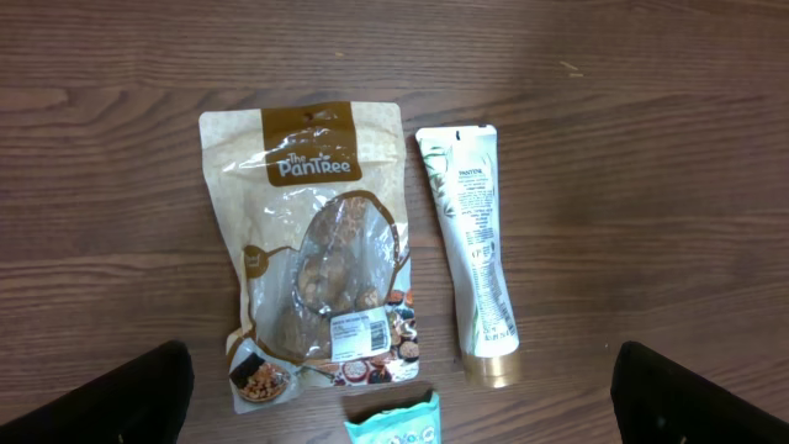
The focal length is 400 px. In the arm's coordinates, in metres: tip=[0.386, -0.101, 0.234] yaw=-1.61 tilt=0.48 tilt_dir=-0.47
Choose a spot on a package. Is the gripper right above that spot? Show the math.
Package: pixel (305, 164)
Where the gripper would land: (334, 259)
Error right in the image ≈ -0.023 m
Error up in the image ≈ 0.071 m
Image right, in the arm's axes = (cos(yaw), sin(yaw)) = (cos(-1.61), sin(-1.61)) = (-0.039, -0.999)
Image up, in the arm's axes = (-sin(yaw), cos(yaw)) = (0.999, -0.039)
Move = error right × image right + error up × image up = -0.023 × (-0.039, -0.999) + 0.071 × (0.999, -0.039) = (0.072, 0.020) m
Goal = tip + move = (0.386, -0.101) + (0.072, 0.020) = (0.458, -0.081) m
Distance to move = √(0.072² + 0.020²) = 0.075 m
Lined up (within 0.02 m)? 0.075 ≥ 0.02, so no
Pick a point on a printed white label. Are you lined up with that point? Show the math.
Printed white label: pixel (360, 328)
Where the gripper would land: (334, 259)
Error right in the image ≈ 0.020 m
Error up in the image ≈ -0.054 m
Image right, in the arm's axes = (cos(yaw), sin(yaw)) = (cos(-1.61), sin(-1.61)) = (-0.039, -0.999)
Image up, in the arm's axes = (-sin(yaw), cos(yaw)) = (0.999, -0.039)
Move = error right × image right + error up × image up = 0.020 × (-0.039, -0.999) + (-0.054) × (0.999, -0.039) = (-0.055, -0.018) m
Goal = tip + move = (0.386, -0.101) + (-0.055, -0.018) = (0.331, -0.119) m
Distance to move = √((-0.055)² + (-0.018)²) = 0.058 m
Lined up (within 0.02 m)? 0.058 ≥ 0.02, so no
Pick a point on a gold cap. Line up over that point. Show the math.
Gold cap: pixel (491, 371)
Where the gripper would land: (334, 259)
Error right in the image ≈ 0.119 m
Error up in the image ≈ -0.086 m
Image right, in the arm's axes = (cos(yaw), sin(yaw)) = (cos(-1.61), sin(-1.61)) = (-0.039, -0.999)
Image up, in the arm's axes = (-sin(yaw), cos(yaw)) = (0.999, -0.039)
Move = error right × image right + error up × image up = 0.119 × (-0.039, -0.999) + (-0.086) × (0.999, -0.039) = (-0.091, -0.116) m
Goal = tip + move = (0.386, -0.101) + (-0.091, -0.116) = (0.295, -0.217) m
Distance to move = √((-0.091)² + (-0.116)²) = 0.147 m
Lined up before moving (within 0.02 m)? 0.147 ≥ 0.02, so no
